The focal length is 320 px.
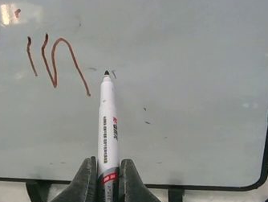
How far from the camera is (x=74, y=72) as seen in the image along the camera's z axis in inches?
8.83

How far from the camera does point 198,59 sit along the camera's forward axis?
19.6cm

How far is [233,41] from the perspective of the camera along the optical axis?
18.7cm

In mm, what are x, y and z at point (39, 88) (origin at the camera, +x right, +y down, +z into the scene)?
(-74, -10, 243)

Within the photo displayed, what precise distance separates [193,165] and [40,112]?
0.437 feet

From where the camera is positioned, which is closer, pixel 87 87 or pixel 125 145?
pixel 87 87

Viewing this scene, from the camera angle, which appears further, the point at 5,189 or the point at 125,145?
the point at 5,189

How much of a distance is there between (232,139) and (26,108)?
16.5cm

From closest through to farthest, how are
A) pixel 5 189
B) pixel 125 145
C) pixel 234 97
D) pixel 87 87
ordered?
pixel 234 97
pixel 87 87
pixel 125 145
pixel 5 189

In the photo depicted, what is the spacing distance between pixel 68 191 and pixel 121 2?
4.70 inches

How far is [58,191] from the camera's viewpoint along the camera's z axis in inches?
12.77

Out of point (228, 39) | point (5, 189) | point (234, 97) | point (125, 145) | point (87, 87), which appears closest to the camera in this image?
point (228, 39)

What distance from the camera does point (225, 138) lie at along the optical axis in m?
0.232

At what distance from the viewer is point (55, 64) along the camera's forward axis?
225 mm

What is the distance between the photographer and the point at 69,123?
0.859ft

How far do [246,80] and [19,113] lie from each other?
0.180 metres

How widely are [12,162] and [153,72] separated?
0.610 ft

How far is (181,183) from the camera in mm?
276

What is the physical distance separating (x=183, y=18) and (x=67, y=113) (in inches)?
4.78

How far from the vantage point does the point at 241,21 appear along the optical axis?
0.180 metres

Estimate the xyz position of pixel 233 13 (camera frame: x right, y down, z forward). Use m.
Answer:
(0.054, -0.048, 0.178)

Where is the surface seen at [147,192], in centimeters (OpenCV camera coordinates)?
(0.4, 2.9, 9.9)
